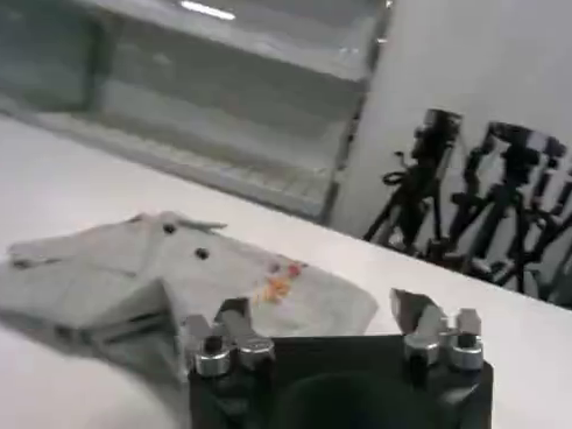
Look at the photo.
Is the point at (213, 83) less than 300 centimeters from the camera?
Yes
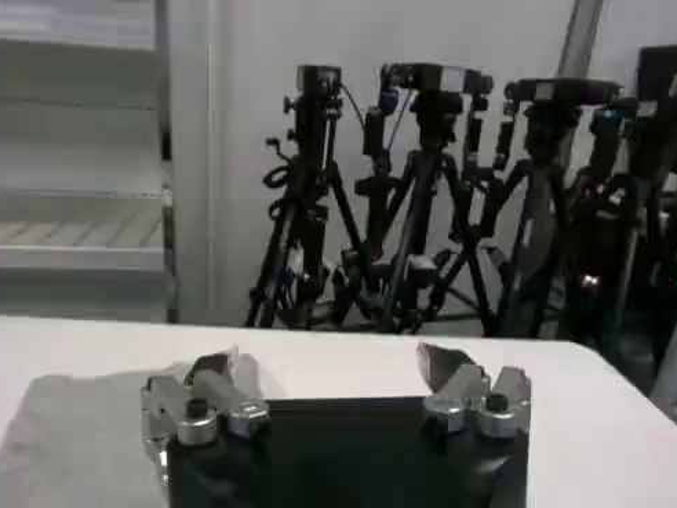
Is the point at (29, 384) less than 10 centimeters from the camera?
No
